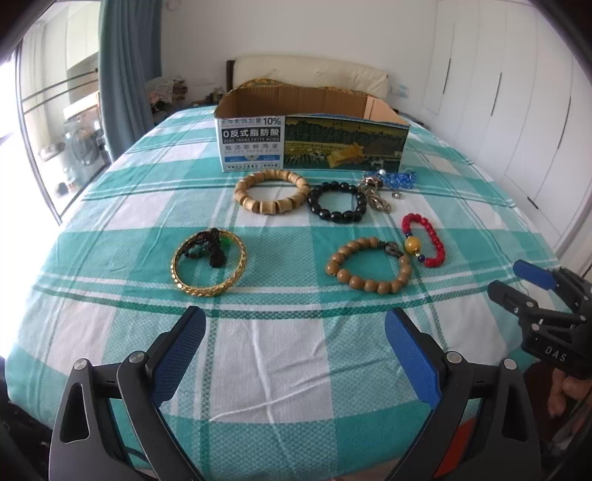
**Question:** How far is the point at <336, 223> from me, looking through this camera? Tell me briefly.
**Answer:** Roughly 9 inches.

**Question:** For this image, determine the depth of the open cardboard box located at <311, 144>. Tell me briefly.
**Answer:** Somewhere near 11 inches.

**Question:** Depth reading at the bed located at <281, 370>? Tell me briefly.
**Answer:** 5 inches or so.

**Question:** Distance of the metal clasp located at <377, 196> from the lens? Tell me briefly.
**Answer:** The depth is 11 inches.

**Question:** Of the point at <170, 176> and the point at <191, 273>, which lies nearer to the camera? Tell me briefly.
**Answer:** The closer one is the point at <191, 273>.

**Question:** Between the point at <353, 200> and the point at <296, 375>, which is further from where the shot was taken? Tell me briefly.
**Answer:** That would be the point at <353, 200>.

